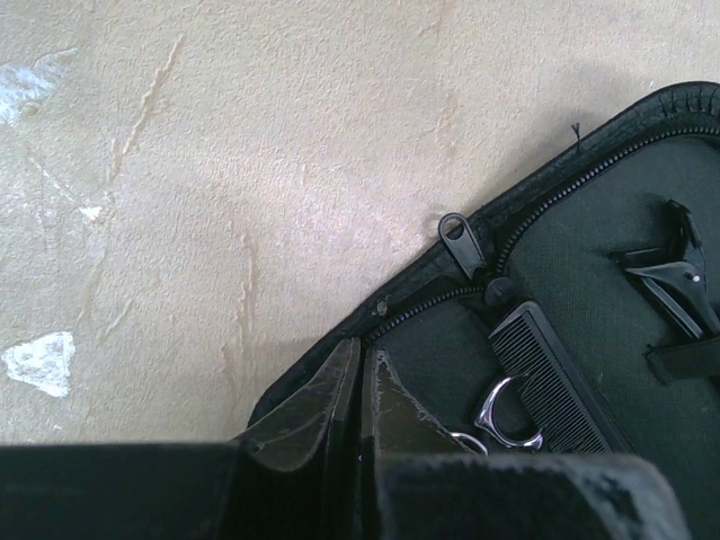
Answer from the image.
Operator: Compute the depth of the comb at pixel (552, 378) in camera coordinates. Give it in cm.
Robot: 15.4 cm
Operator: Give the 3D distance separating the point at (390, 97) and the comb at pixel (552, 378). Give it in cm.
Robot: 10.4 cm
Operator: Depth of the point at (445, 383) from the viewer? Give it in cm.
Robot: 15.8 cm
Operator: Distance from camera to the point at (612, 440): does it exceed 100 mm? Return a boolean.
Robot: True
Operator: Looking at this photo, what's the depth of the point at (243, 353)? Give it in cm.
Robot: 14.6 cm
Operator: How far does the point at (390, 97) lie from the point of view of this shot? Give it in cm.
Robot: 15.2 cm
